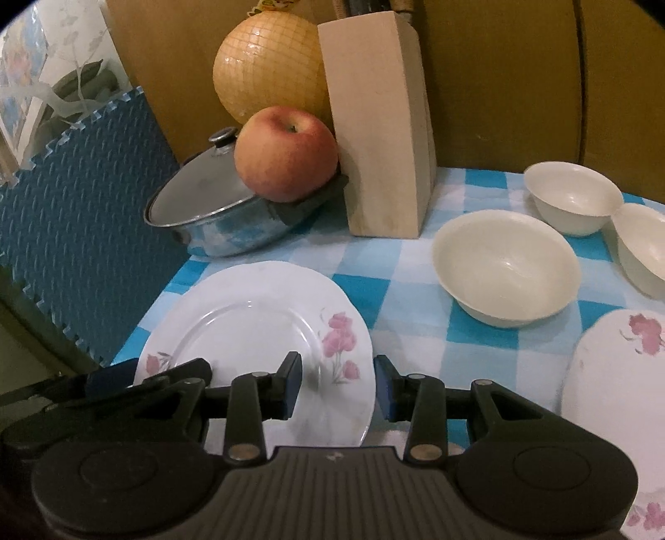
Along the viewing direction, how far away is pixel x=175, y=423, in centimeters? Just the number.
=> 6.2
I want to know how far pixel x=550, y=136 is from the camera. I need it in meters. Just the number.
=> 0.281
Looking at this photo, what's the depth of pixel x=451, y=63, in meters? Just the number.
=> 0.271
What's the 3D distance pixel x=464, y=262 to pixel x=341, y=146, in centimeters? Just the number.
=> 14.8
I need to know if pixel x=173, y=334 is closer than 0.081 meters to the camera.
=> No
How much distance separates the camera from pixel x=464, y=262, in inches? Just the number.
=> 9.2
